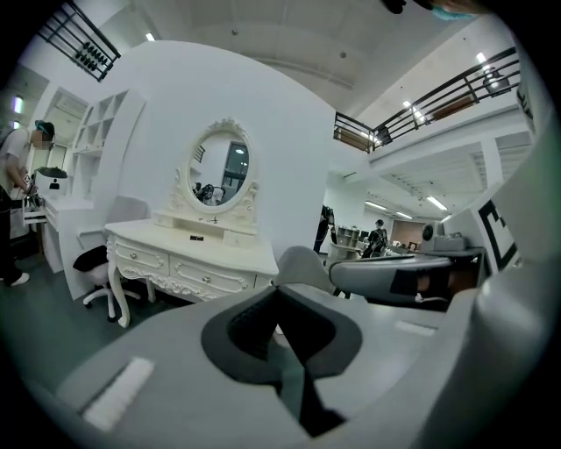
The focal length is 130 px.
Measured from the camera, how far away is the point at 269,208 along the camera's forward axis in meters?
0.940

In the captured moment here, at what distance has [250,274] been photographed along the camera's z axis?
0.524m

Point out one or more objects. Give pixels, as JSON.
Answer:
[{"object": "oval mirror", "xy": [217, 167]}]

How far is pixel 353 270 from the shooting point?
0.097 meters

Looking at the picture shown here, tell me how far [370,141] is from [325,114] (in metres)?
2.902

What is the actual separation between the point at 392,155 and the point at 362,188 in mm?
1933

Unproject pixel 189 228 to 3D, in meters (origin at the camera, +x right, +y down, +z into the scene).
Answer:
(-0.589, 0.044, 0.791)

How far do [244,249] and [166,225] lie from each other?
0.547 metres

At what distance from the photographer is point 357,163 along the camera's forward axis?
2801mm

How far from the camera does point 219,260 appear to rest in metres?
0.512

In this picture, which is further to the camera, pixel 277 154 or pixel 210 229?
pixel 277 154

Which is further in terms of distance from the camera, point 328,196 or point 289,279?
point 328,196

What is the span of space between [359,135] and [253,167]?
11.201 ft

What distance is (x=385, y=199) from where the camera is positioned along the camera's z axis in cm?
389.5

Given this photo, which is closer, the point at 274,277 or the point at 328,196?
the point at 274,277

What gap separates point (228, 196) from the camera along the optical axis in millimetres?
897

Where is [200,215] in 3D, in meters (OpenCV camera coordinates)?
(-0.539, -0.047, 0.844)

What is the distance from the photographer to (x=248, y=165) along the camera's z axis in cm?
87.2
